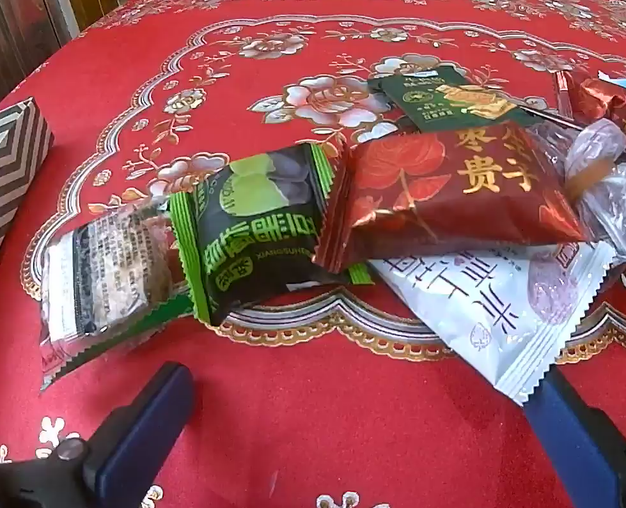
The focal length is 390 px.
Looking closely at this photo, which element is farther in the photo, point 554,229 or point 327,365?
point 327,365

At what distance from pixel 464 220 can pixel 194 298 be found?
79 millimetres

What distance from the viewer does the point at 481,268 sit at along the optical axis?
105mm

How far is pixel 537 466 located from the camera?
0.090 m

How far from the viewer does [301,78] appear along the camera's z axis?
0.219 m

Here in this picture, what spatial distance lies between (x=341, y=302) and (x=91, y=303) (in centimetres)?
8.3

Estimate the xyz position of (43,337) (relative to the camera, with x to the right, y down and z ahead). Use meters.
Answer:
(-0.090, 0.027, 0.106)

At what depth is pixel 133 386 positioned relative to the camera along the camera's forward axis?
11.8 cm

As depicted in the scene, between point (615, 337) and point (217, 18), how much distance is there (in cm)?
37.8

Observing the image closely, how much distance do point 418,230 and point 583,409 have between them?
0.064m

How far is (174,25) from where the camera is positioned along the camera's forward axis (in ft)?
1.046

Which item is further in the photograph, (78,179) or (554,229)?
(78,179)

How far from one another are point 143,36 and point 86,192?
0.754 feet

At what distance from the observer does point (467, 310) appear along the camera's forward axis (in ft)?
0.333

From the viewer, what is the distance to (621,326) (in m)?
0.110

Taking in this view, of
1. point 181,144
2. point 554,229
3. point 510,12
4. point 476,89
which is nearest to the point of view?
point 554,229

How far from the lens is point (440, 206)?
0.315ft

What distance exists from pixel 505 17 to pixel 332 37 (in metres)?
0.175

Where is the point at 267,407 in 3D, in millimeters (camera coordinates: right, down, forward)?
(-14, 46, 112)

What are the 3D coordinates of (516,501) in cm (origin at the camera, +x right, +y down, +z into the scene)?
(5.6, 7.2, 8.5)

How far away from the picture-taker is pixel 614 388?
0.098 meters

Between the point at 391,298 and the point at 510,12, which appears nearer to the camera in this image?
the point at 391,298

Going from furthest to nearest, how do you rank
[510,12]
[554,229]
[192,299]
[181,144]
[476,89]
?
[510,12]
[181,144]
[476,89]
[192,299]
[554,229]
